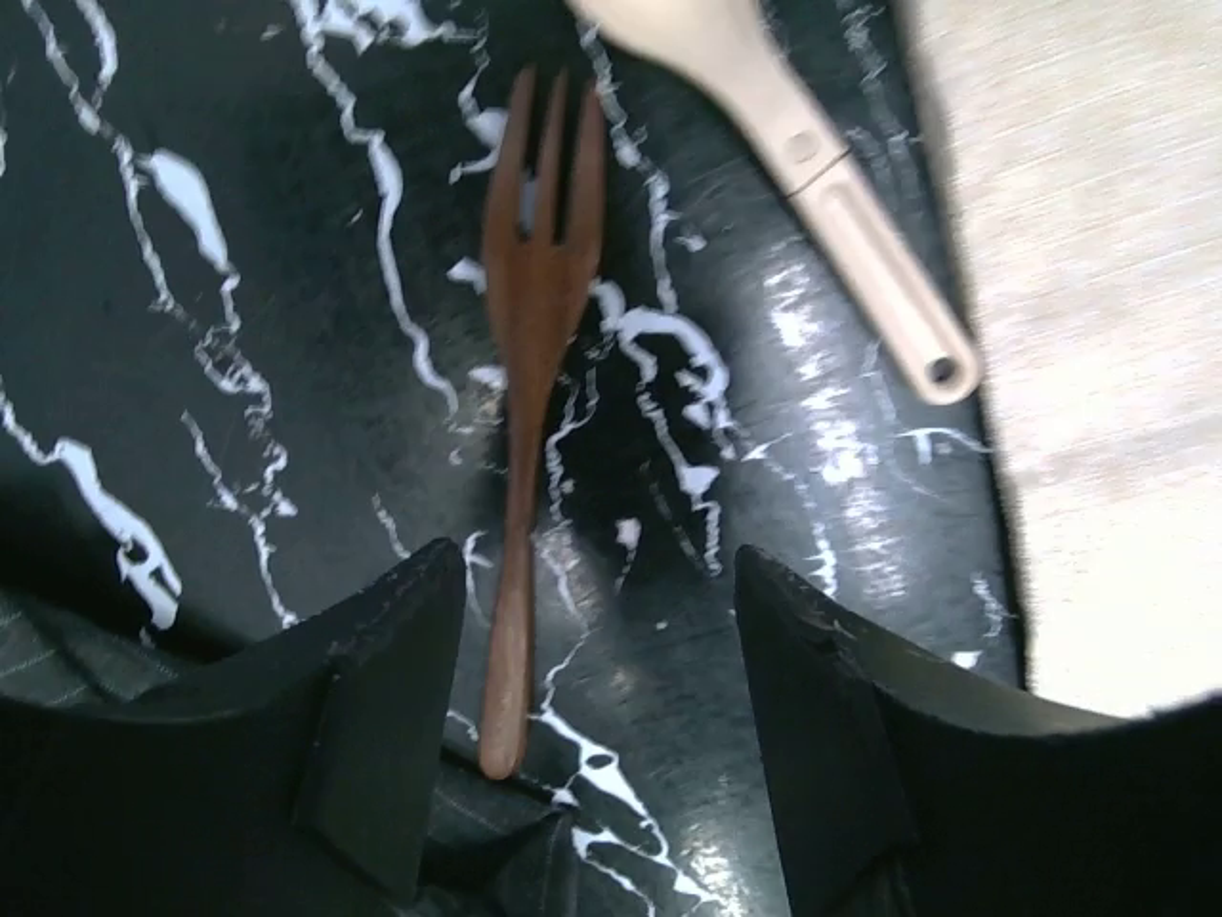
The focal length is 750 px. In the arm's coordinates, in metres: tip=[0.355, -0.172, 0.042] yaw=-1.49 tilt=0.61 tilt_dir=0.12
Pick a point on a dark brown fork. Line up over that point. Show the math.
Dark brown fork: at (541, 276)
Where the gripper would land: (609, 515)
Offset right in the picture ~ -0.015 m
Offset up in the picture ~ 0.055 m
Picture right, in the arm's axes = (cos(yaw), sin(yaw)) = (cos(-1.49), sin(-1.49)) = (0.081, -0.997)
Picture up, in the arm's axes = (-sin(yaw), cos(yaw)) = (0.997, 0.081)
Move = offset right * picture right + offset up * picture up = -0.015 * (0.081, -0.997) + 0.055 * (0.997, 0.081) = (0.054, 0.019) m
New position = tip + move = (0.355, -0.172) + (0.054, 0.019) = (0.409, -0.153) m
Distance to move = sqrt(0.054**2 + 0.019**2) = 0.057 m
Lined up before the move (within 0.02 m)? 0.057 >= 0.02, so no
